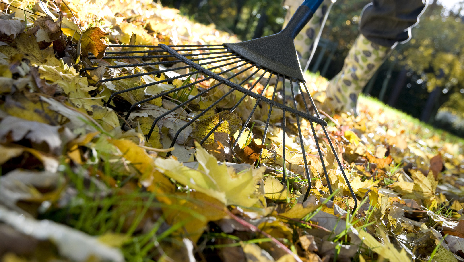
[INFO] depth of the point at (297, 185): 44.5 cm
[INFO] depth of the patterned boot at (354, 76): 110.6 cm
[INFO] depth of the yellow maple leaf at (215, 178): 32.7 cm
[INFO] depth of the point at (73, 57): 49.1 cm
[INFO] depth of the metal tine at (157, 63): 44.7 cm
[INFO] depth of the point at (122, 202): 27.5 cm
